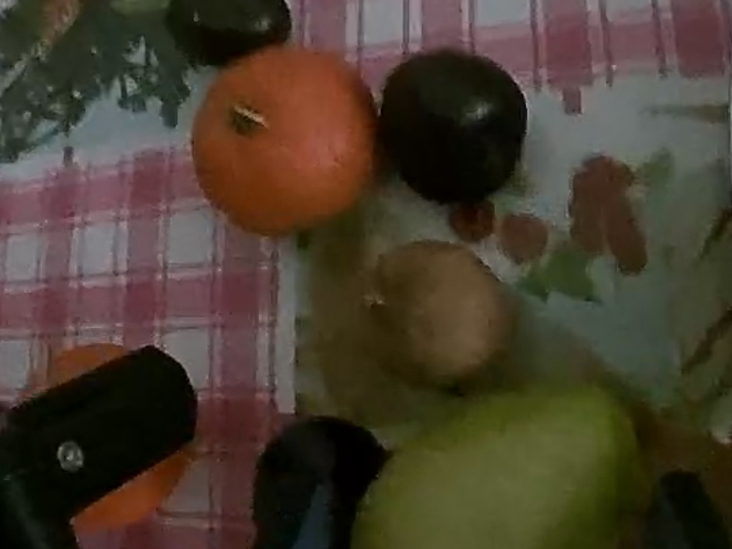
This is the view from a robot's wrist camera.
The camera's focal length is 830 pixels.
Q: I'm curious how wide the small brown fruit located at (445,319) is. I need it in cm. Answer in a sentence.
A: The estimated width of the small brown fruit located at (445,319) is 2.1 centimeters.
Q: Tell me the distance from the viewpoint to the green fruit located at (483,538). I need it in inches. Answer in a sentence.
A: The green fruit located at (483,538) sits 4.4 inches from the camera.
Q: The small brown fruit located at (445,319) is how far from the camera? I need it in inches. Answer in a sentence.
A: The camera sees the small brown fruit located at (445,319) at a depth of 5.2 inches.
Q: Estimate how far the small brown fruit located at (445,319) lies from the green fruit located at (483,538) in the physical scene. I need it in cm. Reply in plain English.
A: Straight-line distance, the green fruit located at (483,538) to the small brown fruit located at (445,319): 3.6 centimeters.
